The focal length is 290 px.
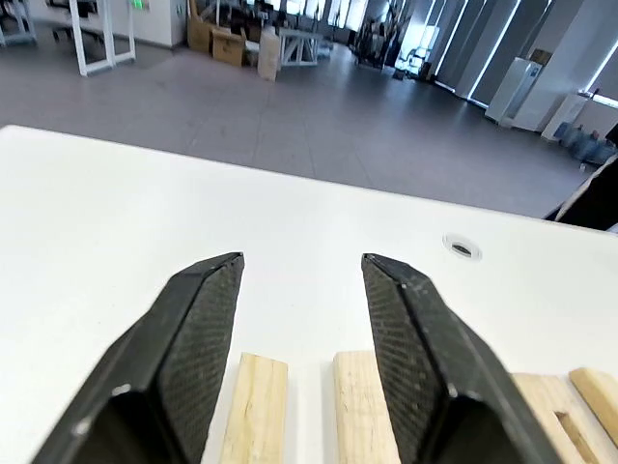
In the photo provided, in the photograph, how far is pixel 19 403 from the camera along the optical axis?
17.5cm

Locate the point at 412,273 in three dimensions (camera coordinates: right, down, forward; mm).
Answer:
(27, 7, 75)

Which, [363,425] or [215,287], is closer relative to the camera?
[215,287]

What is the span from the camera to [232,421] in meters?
0.170

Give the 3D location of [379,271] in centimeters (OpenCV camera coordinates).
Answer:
(2.0, 0.7, 8.0)

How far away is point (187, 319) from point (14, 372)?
220mm

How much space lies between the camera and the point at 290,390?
212 mm

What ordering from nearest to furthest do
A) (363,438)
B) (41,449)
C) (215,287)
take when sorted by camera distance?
(41,449), (215,287), (363,438)

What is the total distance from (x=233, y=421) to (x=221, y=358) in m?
0.117

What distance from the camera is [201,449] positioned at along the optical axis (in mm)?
66

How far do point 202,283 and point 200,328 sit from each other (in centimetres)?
1.0

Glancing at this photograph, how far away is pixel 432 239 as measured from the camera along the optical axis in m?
0.435

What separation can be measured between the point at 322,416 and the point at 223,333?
0.157 m

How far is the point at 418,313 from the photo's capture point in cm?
6.2

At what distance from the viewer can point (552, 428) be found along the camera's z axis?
0.213 metres

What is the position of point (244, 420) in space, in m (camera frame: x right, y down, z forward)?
(-0.037, 0.102, 0.172)

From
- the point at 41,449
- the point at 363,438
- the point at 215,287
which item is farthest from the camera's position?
the point at 363,438

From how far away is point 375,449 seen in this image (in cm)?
17.5

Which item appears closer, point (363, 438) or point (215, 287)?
point (215, 287)

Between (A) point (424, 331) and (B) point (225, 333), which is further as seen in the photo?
(B) point (225, 333)

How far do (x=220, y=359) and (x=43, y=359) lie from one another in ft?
0.666

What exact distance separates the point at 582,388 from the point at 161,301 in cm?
37.2

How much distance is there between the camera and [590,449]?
206 mm
